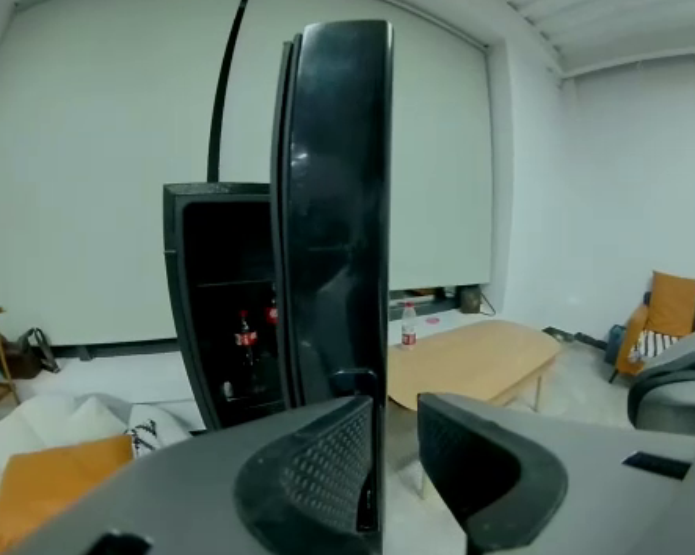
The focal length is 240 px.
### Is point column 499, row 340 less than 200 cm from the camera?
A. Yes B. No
A. Yes

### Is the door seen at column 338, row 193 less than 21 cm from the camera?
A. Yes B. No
A. Yes

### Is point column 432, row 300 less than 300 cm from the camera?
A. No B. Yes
B. Yes

